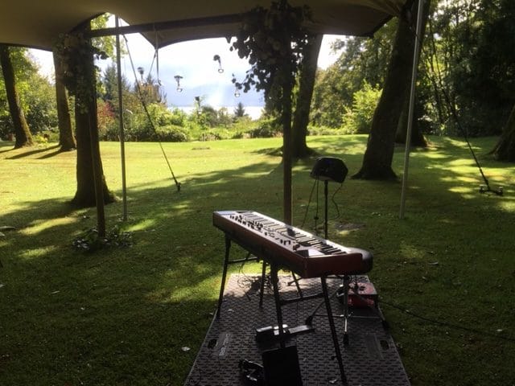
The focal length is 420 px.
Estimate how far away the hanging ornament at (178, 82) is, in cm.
596.1
